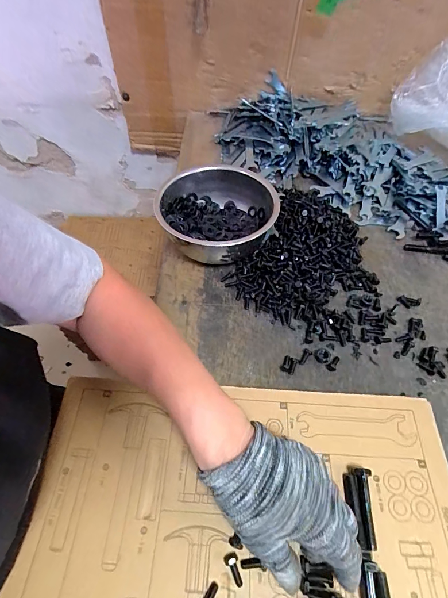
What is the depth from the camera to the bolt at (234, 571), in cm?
25.5
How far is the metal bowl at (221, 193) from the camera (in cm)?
47.1
